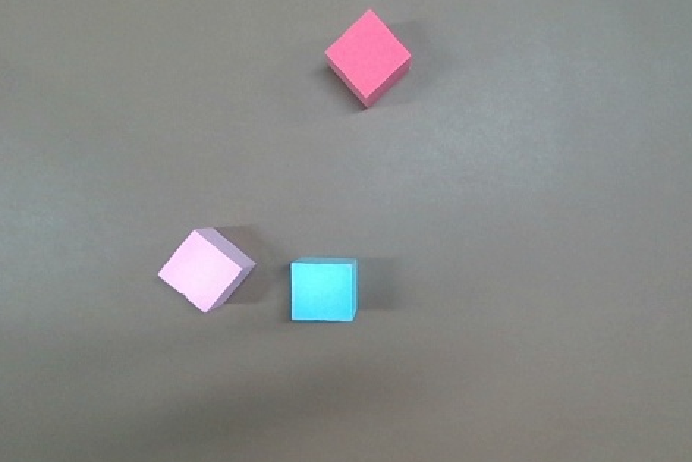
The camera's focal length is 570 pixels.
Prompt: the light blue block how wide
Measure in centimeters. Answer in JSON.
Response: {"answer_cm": 6.7}

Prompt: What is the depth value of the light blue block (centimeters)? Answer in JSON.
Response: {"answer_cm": 56.7}

